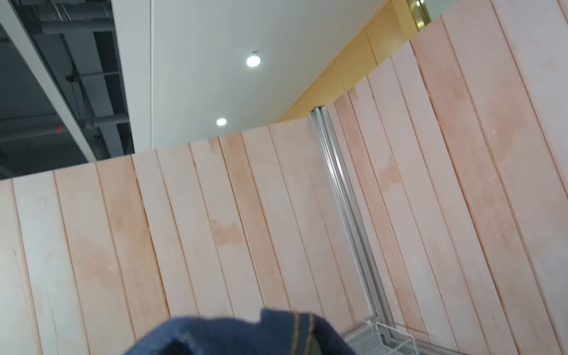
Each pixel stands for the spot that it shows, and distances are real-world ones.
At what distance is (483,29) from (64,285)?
79.4 centimetres

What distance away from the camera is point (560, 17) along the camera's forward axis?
37.3 cm

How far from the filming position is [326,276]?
2.370 feet

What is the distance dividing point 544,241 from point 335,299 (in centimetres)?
41.5

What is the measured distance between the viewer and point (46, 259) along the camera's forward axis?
56.9cm

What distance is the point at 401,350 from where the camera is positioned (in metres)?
0.677

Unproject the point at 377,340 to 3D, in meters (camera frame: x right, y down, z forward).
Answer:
(0.213, 0.345, 0.710)

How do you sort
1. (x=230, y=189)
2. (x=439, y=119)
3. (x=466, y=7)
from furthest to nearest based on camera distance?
1. (x=230, y=189)
2. (x=439, y=119)
3. (x=466, y=7)

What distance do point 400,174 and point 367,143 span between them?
107 mm

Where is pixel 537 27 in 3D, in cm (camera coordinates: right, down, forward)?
(33.0, -18.2, 39.6)

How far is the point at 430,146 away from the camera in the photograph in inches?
22.60

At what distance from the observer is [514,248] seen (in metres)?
0.480

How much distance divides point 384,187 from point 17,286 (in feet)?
2.328

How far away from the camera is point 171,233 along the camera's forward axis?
2.105 ft

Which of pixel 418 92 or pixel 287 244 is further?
pixel 287 244

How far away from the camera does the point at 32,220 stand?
575mm

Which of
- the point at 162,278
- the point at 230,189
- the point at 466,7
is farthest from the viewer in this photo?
the point at 230,189

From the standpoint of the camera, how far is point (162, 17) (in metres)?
1.533

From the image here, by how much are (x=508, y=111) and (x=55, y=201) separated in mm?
774

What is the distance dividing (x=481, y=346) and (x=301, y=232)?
397 mm

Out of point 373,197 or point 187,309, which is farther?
point 373,197

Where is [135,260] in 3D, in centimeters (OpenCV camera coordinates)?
(-28.5, 14.8, 61.2)

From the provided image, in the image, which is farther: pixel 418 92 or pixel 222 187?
pixel 222 187
